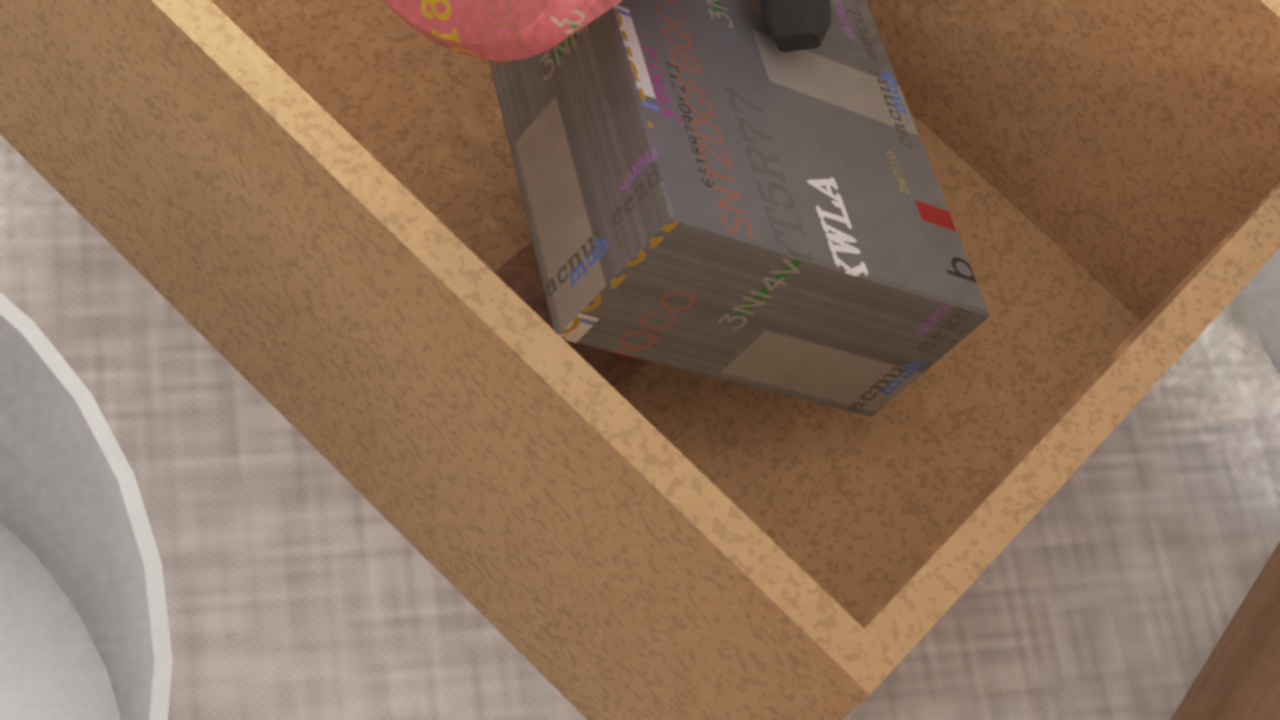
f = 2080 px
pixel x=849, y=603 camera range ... 512mm
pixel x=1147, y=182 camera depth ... 531mm
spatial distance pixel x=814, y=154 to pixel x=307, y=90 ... 142mm
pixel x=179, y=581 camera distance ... 481mm
